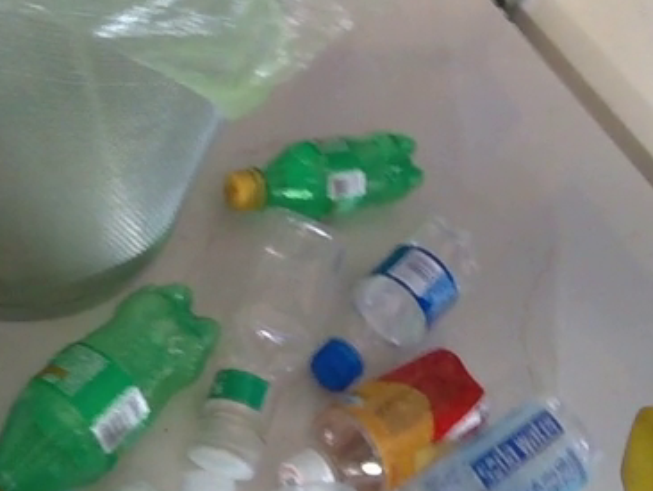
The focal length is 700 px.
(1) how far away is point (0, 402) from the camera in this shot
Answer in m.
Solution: ~0.377 m.
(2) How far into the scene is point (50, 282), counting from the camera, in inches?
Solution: ~15.0 in.
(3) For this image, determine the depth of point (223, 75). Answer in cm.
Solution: ~28.0 cm.
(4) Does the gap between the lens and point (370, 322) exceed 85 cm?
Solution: No.
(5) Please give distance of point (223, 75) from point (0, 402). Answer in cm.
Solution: ~22.8 cm.
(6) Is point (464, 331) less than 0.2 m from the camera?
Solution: No.
